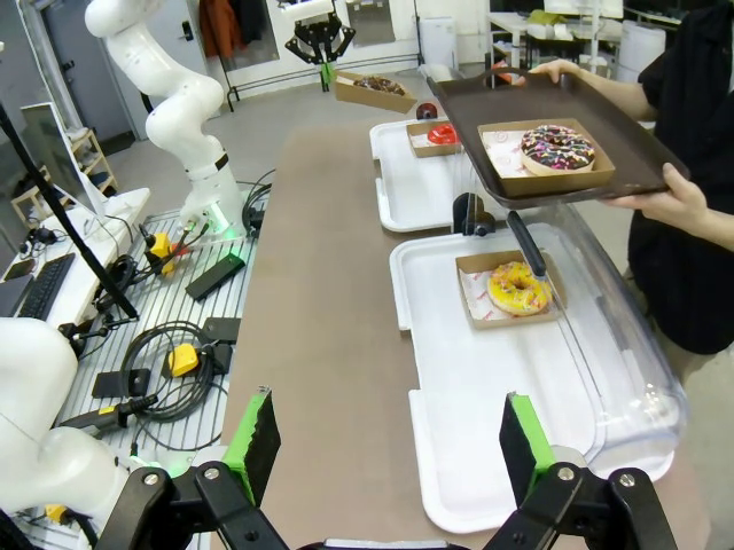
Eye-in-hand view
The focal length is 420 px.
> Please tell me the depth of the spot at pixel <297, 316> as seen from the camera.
643 millimetres
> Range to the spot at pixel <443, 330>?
576 millimetres
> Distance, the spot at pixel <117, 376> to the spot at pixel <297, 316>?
469 millimetres
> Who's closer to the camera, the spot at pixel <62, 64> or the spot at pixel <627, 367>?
the spot at pixel <627, 367>
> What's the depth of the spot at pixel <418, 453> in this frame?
437 millimetres
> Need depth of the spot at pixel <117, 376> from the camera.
767 millimetres
